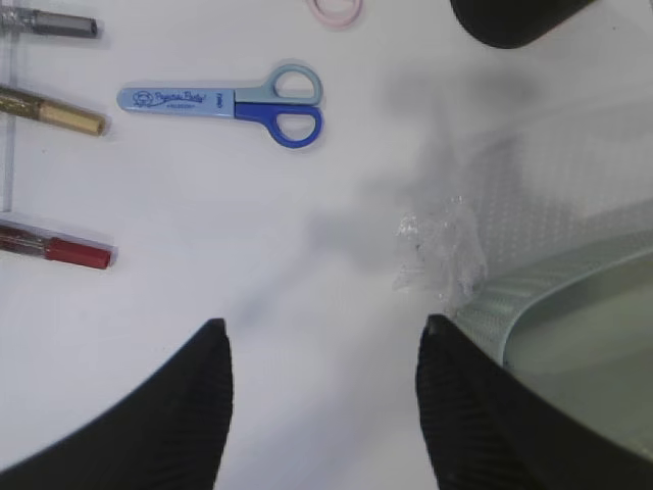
Measured from the camera, the farther of the point at (x=261, y=464) and the point at (x=469, y=365) is the point at (x=261, y=464).
The distance from the camera to the sheet near (x=441, y=250) is 33.5 centimetres.
The z-distance from the camera to the point at (x=277, y=58) is 32.1 centimetres.
Measured from the camera, the point at (x=120, y=240) is 30.4 centimetres away.
The distance between the lens and the point at (x=306, y=30) is 32.5 centimetres.
The picture puts the point at (x=265, y=395) at a depth of 31.5 centimetres.
As the crow flies, the sheet near (x=441, y=250) to the point at (x=277, y=58) is 16.5 centimetres.
